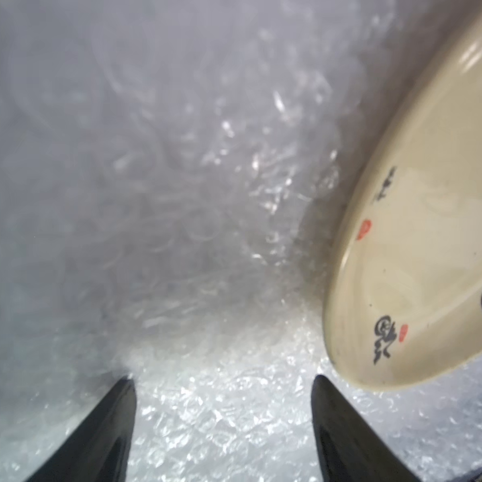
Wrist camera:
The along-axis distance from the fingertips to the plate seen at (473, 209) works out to 3 cm.
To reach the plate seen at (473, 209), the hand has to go right.
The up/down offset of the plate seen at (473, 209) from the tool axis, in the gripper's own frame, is 5 cm up.
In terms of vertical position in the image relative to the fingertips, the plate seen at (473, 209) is further up.
